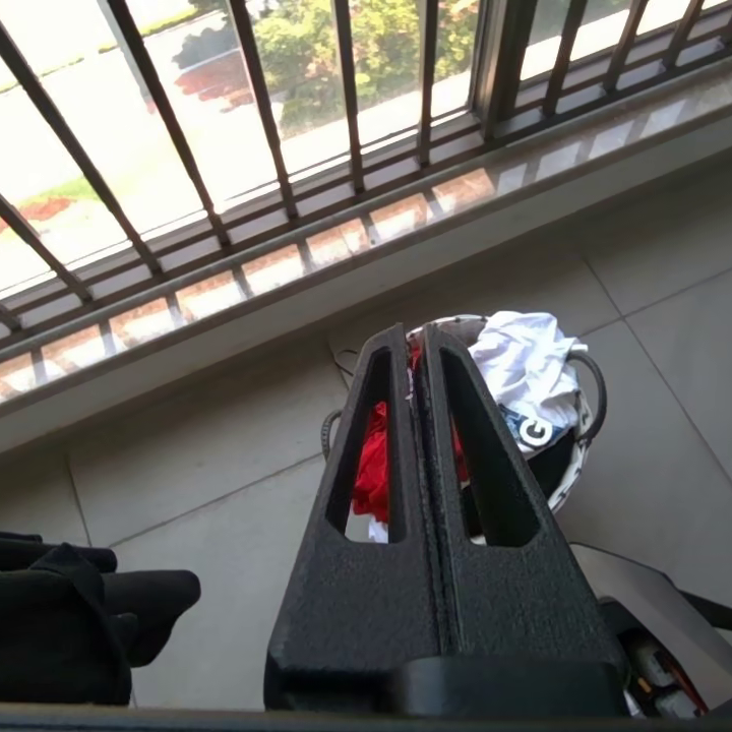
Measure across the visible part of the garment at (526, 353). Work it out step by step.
Physical size ≈ 21.8 cm
Opposite edges: (504, 311), (567, 430)
Size in pixels = √((567 - 504)² + (430 - 311)²) = 135 px
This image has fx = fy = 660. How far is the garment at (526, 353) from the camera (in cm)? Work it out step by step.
Distance from the camera = focal length × physical size / size in pixels = 660 × 21.8 / 135 = 106.6 cm
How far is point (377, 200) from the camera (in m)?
1.297
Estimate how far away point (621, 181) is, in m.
1.475
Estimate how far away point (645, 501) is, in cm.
131.1
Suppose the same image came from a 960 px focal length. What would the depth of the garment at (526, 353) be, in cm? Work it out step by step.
Distance from the camera = focal length × physical size / size in pixels = 960 × 21.8 / 135 = 155.0 cm
